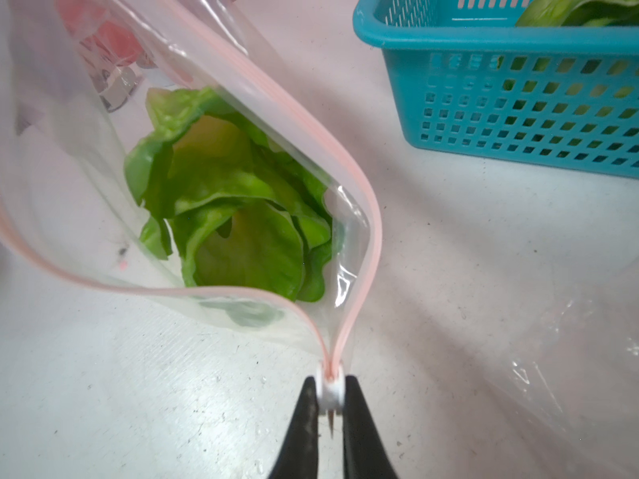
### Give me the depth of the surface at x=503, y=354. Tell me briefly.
Maybe 15.7 cm.

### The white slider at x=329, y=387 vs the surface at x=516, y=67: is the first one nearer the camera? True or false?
true

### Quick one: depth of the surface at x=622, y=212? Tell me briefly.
The surface at x=622, y=212 sits about 18.1 cm away.

